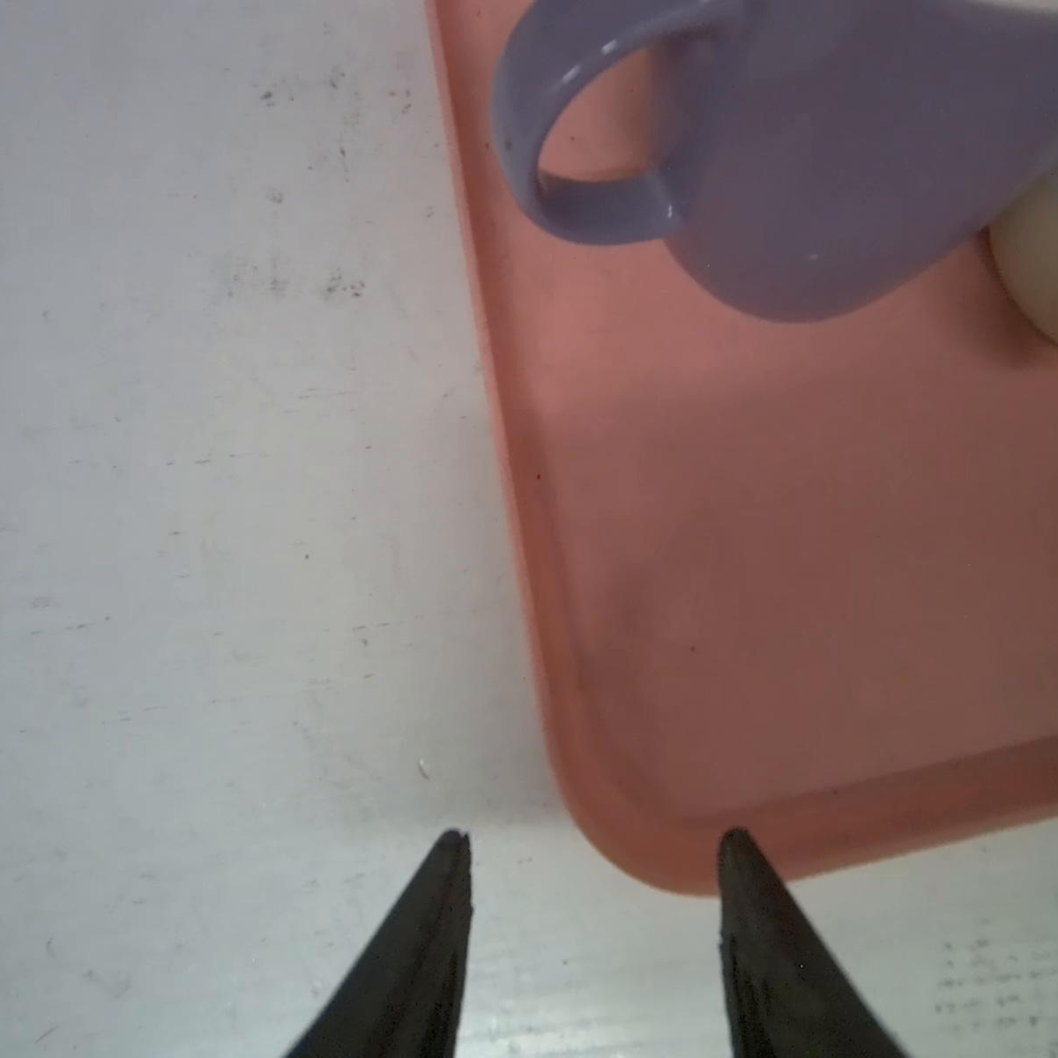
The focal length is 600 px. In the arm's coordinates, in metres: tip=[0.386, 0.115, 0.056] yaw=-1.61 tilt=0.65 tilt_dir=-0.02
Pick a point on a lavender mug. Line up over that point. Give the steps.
Lavender mug: at (830, 214)
Going straight down, the gripper lands at: (590, 793)
Offset right in the picture ≈ 0.047 m
Offset up in the picture ≈ 0.107 m
Picture right, in the arm's axes = (cos(yaw), sin(yaw)) = (cos(-1.61), sin(-1.61)) = (-0.039, -0.999)
Picture up, in the arm's axes = (-sin(yaw), cos(yaw)) = (0.999, -0.039)
Move = offset right × picture right + offset up × picture up = 0.047 × (-0.039, -0.999) + 0.107 × (0.999, -0.039) = (0.105, -0.051) m
Goal = tip + move = (0.386, 0.115) + (0.105, -0.051) = (0.491, 0.064) m
Length of the move = √(0.105² + (-0.051)²) = 0.117 m
Lined up already (within 0.02 m)? 0.117 ≥ 0.02, so no
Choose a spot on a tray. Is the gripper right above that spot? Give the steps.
Tray: at (876, 641)
Going straight down, the gripper lands at: (590, 793)
Offset right in the picture ≈ 0.069 m
Offset up in the picture ≈ 0.032 m
Picture right, in the arm's axes = (cos(yaw), sin(yaw)) = (cos(-1.61), sin(-1.61)) = (-0.039, -0.999)
Picture up, in the arm's axes = (-sin(yaw), cos(yaw)) = (0.999, -0.039)
Move = offset right × picture right + offset up × picture up = 0.069 × (-0.039, -0.999) + 0.032 × (0.999, -0.039) = (0.029, -0.070) m
Goal = tip + move = (0.386, 0.115) + (0.029, -0.070) = (0.415, 0.045) m
Length of the move = √(0.029² + (-0.070)²) = 0.076 m
Lined up (within 0.02 m)? 0.076 ≥ 0.02, so no
